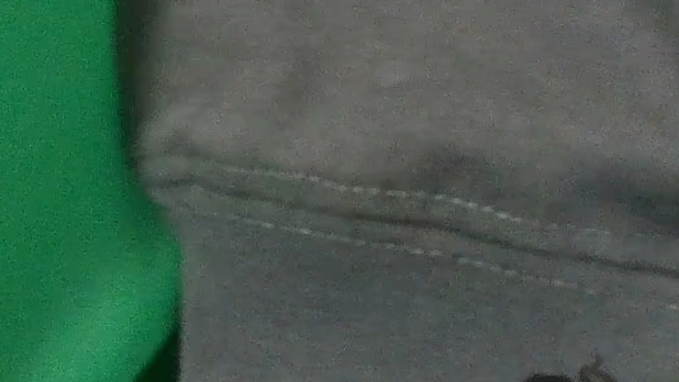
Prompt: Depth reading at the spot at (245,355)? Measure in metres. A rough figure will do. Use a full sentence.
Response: In this image, the depth of the spot at (245,355) is roughly 0.16 m.

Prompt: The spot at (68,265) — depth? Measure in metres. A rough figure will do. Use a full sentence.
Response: The photo places the spot at (68,265) at a depth of 0.15 m.

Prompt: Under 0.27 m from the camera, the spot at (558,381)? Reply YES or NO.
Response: YES.

